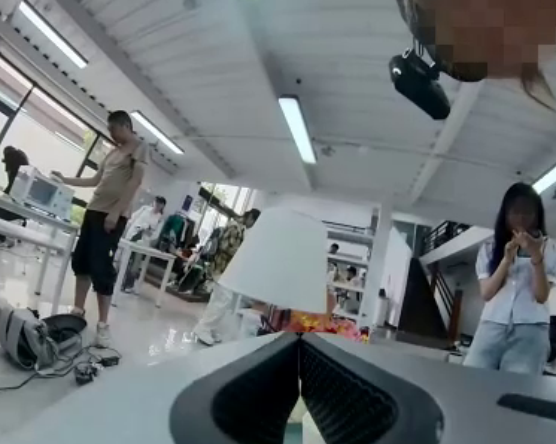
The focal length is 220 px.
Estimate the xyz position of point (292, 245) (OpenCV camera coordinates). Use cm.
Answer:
(2.5, 3.9, 37.9)

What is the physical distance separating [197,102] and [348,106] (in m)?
2.154

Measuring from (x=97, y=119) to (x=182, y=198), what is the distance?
283.1cm

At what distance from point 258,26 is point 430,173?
2.766 meters

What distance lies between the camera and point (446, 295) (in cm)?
514.9

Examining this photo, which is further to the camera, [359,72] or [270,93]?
[270,93]

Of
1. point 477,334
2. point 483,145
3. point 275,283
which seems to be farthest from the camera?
point 483,145

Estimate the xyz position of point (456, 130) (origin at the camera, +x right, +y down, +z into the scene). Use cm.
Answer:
(184.7, -97.4, 183.9)

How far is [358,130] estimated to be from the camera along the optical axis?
270.3cm

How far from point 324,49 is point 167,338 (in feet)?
10.918

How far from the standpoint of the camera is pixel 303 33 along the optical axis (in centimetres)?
167.0

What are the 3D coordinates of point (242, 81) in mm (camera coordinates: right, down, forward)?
(-454, -1707, 2468)

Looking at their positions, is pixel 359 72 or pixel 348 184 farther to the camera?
pixel 348 184

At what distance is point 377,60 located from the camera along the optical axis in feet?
5.537

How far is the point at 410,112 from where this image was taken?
2107 mm

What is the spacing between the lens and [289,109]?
86.92 inches

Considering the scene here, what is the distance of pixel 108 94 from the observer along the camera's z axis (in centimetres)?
317.8

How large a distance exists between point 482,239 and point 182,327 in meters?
5.880

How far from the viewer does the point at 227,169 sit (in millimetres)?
4886

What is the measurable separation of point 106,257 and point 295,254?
1.789m

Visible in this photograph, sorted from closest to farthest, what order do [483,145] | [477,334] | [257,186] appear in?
1. [477,334]
2. [483,145]
3. [257,186]

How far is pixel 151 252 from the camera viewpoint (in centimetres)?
279.7

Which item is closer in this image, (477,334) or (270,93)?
(477,334)
